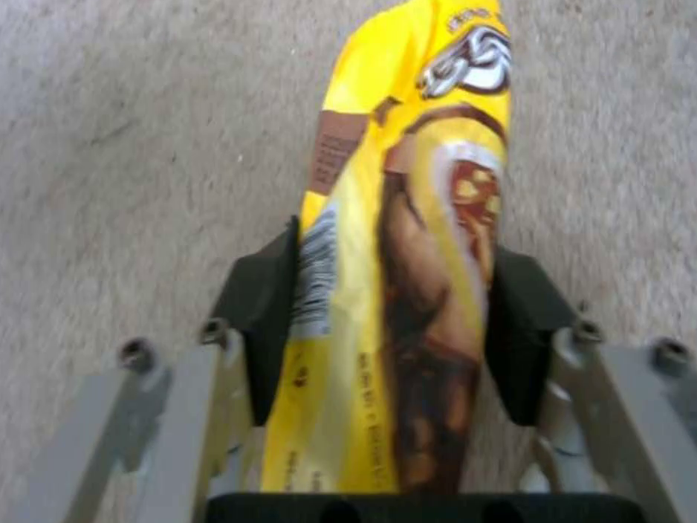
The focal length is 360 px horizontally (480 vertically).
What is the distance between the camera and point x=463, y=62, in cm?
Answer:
11.2 cm
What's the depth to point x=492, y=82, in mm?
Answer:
109 mm
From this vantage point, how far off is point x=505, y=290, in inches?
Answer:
3.8 in
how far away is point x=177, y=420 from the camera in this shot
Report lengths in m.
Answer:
0.063 m
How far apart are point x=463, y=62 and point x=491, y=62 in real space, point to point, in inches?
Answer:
0.3 in
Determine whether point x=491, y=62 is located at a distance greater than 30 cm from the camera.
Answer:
No
